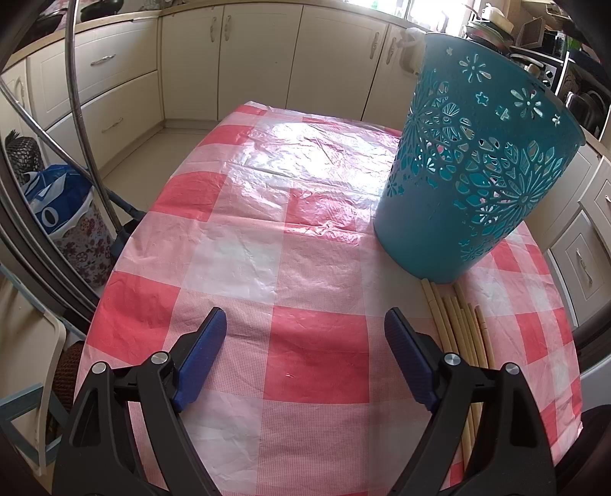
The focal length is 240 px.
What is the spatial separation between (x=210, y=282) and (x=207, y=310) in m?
0.02

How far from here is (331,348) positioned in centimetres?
12.2

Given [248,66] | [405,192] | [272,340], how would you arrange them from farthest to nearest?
[248,66] → [405,192] → [272,340]

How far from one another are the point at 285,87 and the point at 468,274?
1.11 metres

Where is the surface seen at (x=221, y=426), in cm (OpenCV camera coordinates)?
(-4.0, 8.6, 8.4)

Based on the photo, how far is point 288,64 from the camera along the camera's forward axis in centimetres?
83.0

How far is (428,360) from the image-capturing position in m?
0.07

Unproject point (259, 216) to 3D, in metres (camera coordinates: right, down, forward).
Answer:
(-0.034, -0.024, 0.175)

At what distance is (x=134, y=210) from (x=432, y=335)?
2.292 feet

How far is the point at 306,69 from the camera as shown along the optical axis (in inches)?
33.19

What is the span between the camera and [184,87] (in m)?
0.92

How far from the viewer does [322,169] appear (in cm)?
23.4

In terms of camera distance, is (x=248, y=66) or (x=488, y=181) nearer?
(x=488, y=181)

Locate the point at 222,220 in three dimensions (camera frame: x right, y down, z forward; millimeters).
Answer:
(-60, -20, 166)

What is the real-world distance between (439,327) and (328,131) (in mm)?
283

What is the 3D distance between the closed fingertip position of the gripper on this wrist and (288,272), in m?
0.03

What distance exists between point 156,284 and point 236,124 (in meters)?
0.23

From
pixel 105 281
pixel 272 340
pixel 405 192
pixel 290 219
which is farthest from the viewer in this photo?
pixel 105 281

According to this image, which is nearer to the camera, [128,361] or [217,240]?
[128,361]

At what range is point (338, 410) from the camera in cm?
9.9

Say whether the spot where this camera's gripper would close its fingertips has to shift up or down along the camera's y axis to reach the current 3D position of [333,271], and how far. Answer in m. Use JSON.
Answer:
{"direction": "up", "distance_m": 0.019}

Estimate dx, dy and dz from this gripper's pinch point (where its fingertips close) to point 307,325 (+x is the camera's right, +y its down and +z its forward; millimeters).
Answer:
(2, 9, -2)

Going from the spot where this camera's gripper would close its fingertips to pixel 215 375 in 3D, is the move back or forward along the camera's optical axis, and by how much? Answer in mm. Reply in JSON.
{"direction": "back", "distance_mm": 30}

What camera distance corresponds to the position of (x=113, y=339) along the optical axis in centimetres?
9.4

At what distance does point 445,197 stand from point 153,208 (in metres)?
0.21

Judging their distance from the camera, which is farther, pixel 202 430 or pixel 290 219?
pixel 290 219

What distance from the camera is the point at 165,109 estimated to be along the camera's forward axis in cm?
101.7
